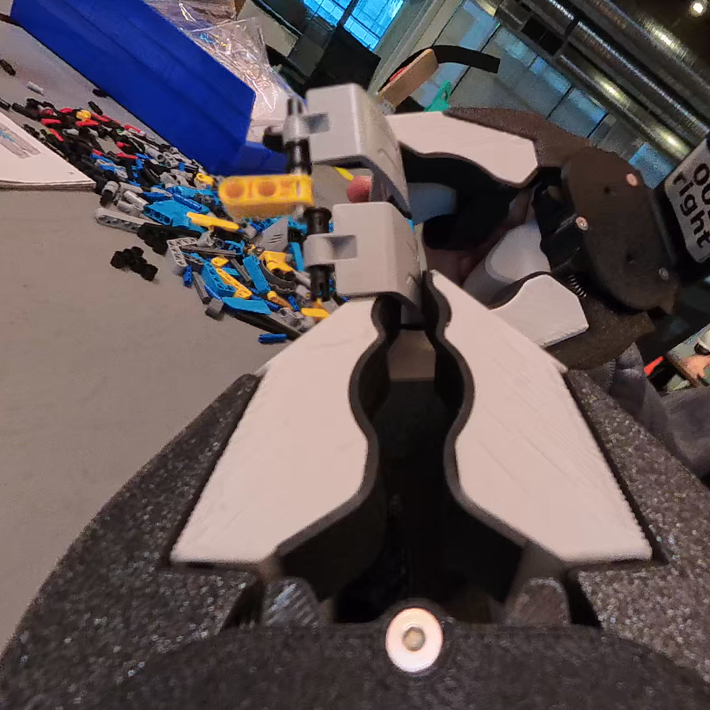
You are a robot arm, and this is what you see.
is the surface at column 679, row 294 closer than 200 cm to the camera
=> yes
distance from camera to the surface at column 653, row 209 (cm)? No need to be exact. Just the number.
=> 19
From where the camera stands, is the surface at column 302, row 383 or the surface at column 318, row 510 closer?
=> surface at column 318, row 510
